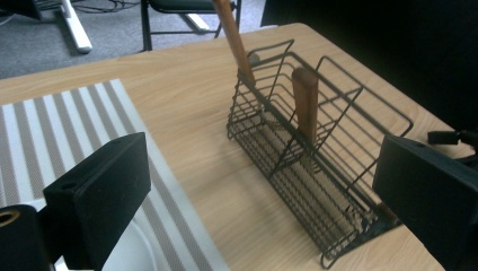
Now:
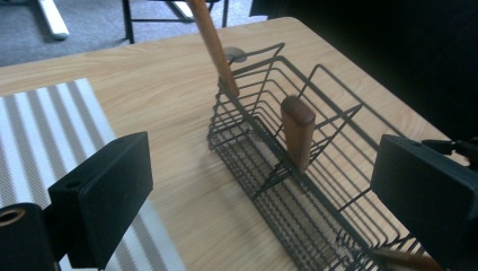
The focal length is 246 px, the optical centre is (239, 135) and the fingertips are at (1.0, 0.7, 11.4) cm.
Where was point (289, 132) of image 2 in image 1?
[298, 98]
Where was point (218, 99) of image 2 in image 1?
[237, 90]
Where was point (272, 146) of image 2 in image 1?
[287, 127]
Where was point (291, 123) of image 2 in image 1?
[299, 87]
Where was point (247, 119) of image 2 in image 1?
[265, 104]
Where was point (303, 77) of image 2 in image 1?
[311, 68]
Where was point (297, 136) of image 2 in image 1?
[304, 99]
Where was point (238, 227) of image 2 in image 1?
[256, 204]
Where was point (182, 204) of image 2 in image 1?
[205, 184]
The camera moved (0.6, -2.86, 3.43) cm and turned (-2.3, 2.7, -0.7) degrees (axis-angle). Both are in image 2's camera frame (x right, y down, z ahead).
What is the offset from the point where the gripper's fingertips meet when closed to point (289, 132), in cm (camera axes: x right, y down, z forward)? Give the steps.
Match in image 1: (298, 98)
Lens distortion: small
With the camera's turn undone = (298, 98) rotated by (2.3, -2.7, 0.7) degrees = (287, 89)
Shift in y = 89 - 132 = -43 px
Pixels from centre = 89 - 135 = -46 px
Depth = (focal length · move down - pixels from centre · move ahead) / shift = (246 · (-2.86) - (-46) · 3.43) / (-43) = (-703.56 - (-157.78)) / (-43) = -545.78 / (-43) = 12.7 cm
Right of the camera = (x - centre x) · depth / focal length = (289 - 239) · 12.7 / 246 = 2.6 cm
Down from the camera = (y - centre y) · depth / focal length = (132 - 135) · 12.7 / 246 = -0.2 cm
From the fingertips = (right, down, depth) - fingertips = (2.6, -0.2, 12.7) - (1.0, 0.7, 11.4) = (1.6, -0.9, 1.3) cm
Between the fingers? no
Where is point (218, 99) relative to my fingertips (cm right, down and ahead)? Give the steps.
Match in image 1: (237, 90)
Lens distortion: small, but the point shifts too little to triangulate reliably
Depth ≈ 24.7 cm
Right of the camera = (x - centre x) · depth / focal length = (218 - 239) · 24.7 / 246 = -2.1 cm
Down from the camera = (y - centre y) · depth / focal length = (99 - 135) · 24.7 / 246 = -3.6 cm
From the fingertips = (right, down, depth) - fingertips = (-2.1, -3.6, 24.7) - (1.0, 0.7, 11.4) = (-3.1, -4.3, 13.3) cm
Between the fingers? no
